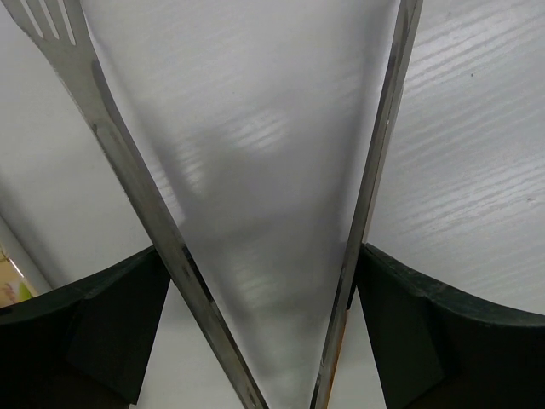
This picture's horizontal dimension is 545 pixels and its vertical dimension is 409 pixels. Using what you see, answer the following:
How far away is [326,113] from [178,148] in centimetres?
6.2

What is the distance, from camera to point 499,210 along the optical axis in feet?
0.44

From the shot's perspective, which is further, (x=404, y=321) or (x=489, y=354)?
(x=404, y=321)

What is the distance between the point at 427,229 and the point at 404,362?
0.217 feet

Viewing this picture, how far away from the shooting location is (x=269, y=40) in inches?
4.89

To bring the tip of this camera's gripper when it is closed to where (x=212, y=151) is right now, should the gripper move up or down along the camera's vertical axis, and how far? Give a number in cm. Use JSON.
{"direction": "up", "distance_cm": 4.0}

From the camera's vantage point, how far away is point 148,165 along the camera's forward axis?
14.2cm

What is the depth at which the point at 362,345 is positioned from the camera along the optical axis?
0.16 m

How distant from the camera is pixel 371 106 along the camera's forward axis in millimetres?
128

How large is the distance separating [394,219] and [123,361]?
0.11m

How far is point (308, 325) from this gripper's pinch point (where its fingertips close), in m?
0.05

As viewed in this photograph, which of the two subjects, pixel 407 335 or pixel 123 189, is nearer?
pixel 407 335

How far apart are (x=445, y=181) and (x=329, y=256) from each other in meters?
0.06

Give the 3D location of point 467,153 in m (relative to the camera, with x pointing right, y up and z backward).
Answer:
(0.076, 0.022, -0.130)

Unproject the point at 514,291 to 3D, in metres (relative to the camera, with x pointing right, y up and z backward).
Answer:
(0.105, -0.036, -0.145)

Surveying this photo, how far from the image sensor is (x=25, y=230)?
0.513 feet

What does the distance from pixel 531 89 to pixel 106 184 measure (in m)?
0.17

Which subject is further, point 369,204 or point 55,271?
point 55,271

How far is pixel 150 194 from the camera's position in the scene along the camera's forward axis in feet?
0.46

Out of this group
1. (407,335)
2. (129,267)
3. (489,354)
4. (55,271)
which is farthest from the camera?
(55,271)

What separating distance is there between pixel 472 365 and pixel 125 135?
0.450 feet

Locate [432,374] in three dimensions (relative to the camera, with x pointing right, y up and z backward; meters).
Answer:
(0.036, -0.038, -0.075)

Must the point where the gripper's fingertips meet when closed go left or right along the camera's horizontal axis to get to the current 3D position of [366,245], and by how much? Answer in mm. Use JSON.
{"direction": "right", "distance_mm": 43}

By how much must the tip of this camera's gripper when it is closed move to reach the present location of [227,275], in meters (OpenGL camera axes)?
(-0.016, -0.014, -0.005)

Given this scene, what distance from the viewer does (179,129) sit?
0.448ft

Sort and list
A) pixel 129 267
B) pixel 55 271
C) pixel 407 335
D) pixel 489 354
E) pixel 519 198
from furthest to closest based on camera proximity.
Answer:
pixel 55 271 > pixel 519 198 > pixel 129 267 > pixel 407 335 > pixel 489 354

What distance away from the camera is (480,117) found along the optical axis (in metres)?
0.13
